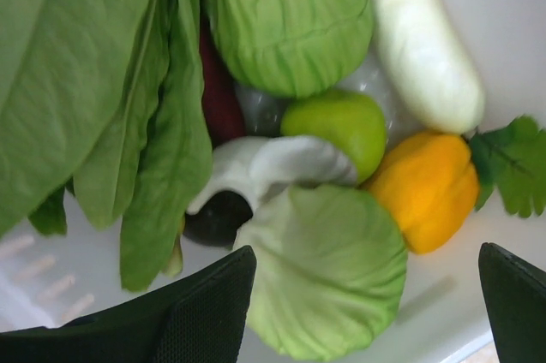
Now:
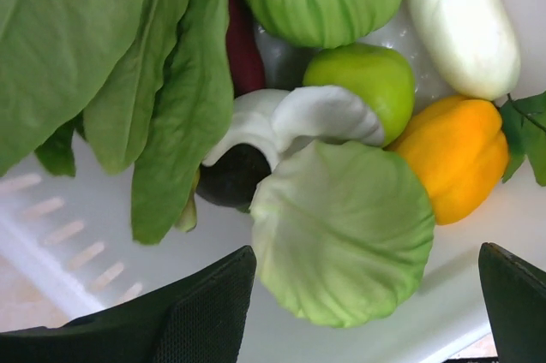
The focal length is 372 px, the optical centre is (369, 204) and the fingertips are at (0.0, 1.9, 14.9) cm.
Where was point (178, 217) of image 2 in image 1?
[165, 263]
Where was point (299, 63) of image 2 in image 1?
[278, 110]
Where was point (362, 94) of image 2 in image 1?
[333, 139]
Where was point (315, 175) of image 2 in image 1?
[289, 220]
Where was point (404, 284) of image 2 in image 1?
[378, 318]
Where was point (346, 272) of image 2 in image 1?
[321, 311]
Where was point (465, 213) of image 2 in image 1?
[440, 242]
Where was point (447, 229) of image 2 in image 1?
[424, 258]
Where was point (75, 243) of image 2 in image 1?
[67, 298]
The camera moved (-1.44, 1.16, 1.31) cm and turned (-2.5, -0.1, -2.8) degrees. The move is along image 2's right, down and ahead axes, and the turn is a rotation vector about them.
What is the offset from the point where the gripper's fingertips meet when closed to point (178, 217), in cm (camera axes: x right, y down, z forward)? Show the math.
Same point in image 1: (165, 263)
Lens distortion: small, but the parallax is too slight for a reliable depth
Estimated depth ≈ 18.8 cm
Right of the camera = (x - centre x) * depth / focal length = (178 - 369) * 18.8 / 372 = -9.7 cm
Down from the camera = (y - centre y) * depth / focal length = (217 - 204) * 18.8 / 372 = 0.7 cm
Offset = (right, down, depth) - fingertips = (-9.7, 0.7, 18.8) - (0.0, 1.9, 14.9) = (-9.7, -1.2, 3.9) cm
If I closed now, would that point be between the fingertips? no
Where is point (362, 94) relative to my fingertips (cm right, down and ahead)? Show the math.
Same point in image 1: (333, 139)
Lens distortion: small
Corrected for the turn = (333, 139) rotated by (2.5, 0.1, 2.8) degrees = (337, 120)
Disparity in y = 120 - 94 = 26 px
Pixels from centre = 120 - 204 = -84 px
Depth = (focal length * move down - pixels from centre * move ahead) / disparity = (372 * 1.16 - (-84) * 1.31) / 26 = (431.52 - (-110.04)) / 26 = 541.56 / 26 = 20.8 cm
Right of the camera = (x - centre x) * depth / focal length = (362 - 369) * 20.8 / 372 = -0.4 cm
Down from the camera = (y - centre y) * depth / focal length = (94 - 204) * 20.8 / 372 = -6.2 cm
Offset = (right, down, depth) - fingertips = (-0.4, -6.2, 20.8) - (0.0, 1.9, 14.9) = (-0.4, -8.1, 5.9) cm
If I closed now, would that point be between the fingertips? no
